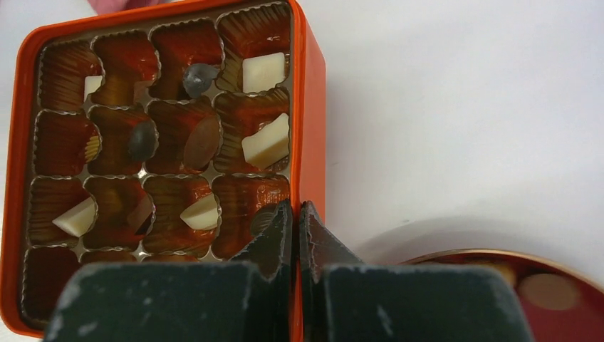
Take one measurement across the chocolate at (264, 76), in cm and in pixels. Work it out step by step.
Actual size ≈ 2.1 cm
Edges: (260, 56), (267, 90)
Size in the image = sqrt((267 - 260)^2 + (90 - 56)^2) = 35 px
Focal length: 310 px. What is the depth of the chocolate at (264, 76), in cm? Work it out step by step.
Depth = focal length * actual size / size in the image = 310 * 2.1 / 35 = 18.6 cm
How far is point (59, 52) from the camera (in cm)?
18.9
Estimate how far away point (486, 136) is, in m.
0.246
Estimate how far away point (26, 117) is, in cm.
18.1
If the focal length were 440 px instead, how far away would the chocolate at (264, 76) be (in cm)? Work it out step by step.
Depth = focal length * actual size / size in the image = 440 * 2.1 / 35 = 26.4 cm
